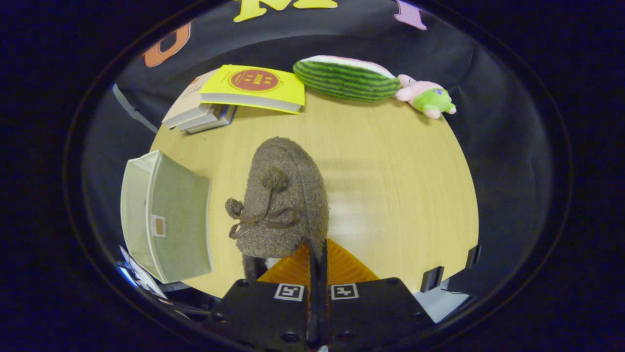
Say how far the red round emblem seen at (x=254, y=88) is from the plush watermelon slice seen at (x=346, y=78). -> The distance is about 22.9 cm.
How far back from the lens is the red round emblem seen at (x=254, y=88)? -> The red round emblem seen at (x=254, y=88) sits about 30.7 cm away.
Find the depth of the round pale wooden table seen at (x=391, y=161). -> Estimated at 35.2 cm.
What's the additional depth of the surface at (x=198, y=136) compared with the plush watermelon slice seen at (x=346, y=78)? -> 6.7 cm, approximately.
